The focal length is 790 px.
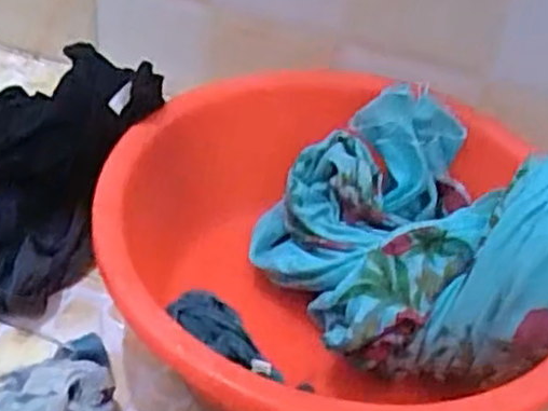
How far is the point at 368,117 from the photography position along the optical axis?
2.383 ft

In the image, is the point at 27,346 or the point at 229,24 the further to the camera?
the point at 229,24

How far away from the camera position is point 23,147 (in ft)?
2.15

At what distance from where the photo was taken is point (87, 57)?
66.7 centimetres

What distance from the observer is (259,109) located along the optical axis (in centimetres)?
71.8

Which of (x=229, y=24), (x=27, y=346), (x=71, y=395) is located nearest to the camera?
(x=71, y=395)

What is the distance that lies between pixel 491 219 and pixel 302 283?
0.579ft

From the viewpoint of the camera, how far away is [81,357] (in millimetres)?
621

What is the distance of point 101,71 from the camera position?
2.167ft

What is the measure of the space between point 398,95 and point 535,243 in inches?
8.84

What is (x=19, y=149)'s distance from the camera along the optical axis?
656 mm

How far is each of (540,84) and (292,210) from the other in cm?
27.8

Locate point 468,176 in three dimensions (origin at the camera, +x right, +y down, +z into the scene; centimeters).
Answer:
(18.4, -2.8, 75.7)

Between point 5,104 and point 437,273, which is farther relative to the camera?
point 5,104

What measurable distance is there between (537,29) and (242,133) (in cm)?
29.3

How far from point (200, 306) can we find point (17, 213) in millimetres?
187

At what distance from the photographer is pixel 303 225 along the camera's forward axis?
0.71m

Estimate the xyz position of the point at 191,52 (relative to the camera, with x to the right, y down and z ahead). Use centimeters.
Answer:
(-9.3, -17.3, 88.3)

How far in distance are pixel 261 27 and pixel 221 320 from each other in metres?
0.35

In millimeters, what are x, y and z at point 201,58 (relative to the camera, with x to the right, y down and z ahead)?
(-83, -166, 888)

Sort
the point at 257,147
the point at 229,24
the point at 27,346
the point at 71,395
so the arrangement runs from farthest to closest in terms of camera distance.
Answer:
the point at 229,24, the point at 257,147, the point at 27,346, the point at 71,395

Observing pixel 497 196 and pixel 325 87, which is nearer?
pixel 497 196

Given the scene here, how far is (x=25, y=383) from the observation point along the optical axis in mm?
583
